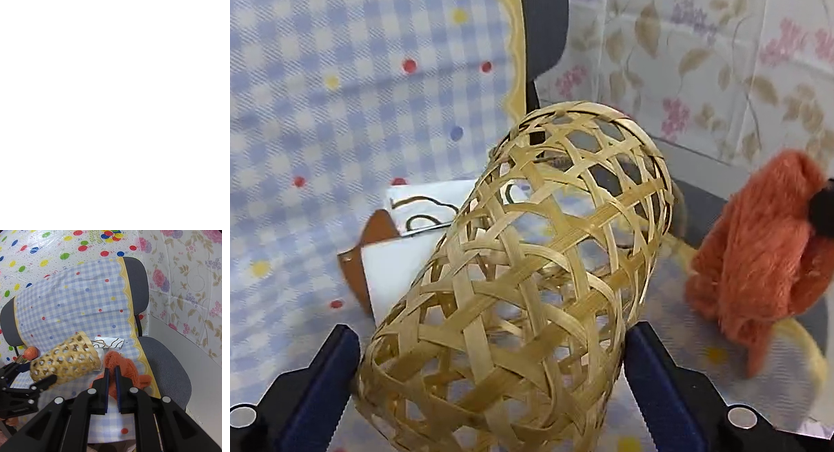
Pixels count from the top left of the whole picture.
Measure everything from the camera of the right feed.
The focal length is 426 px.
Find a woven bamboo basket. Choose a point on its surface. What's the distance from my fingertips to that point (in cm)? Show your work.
Where the fingertips would meet: pixel (489, 331), depth ≈ 13.1 cm
Woven bamboo basket: pixel (521, 310), depth ≈ 9.3 cm
Ahead = object depth − fingertip depth = 9.3 − 13.1 = -3.8 cm
Right of the fingertips ≈ 0.7 cm
Down from the fingertips ≈ -1.5 cm
Total distance = √(ahead² + right² + down²) = √((-3.8)² + 0.7² + (-1.5)²) = 4.1 cm
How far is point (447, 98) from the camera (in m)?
0.396
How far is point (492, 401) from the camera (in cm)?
8.0
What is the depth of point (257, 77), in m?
0.282
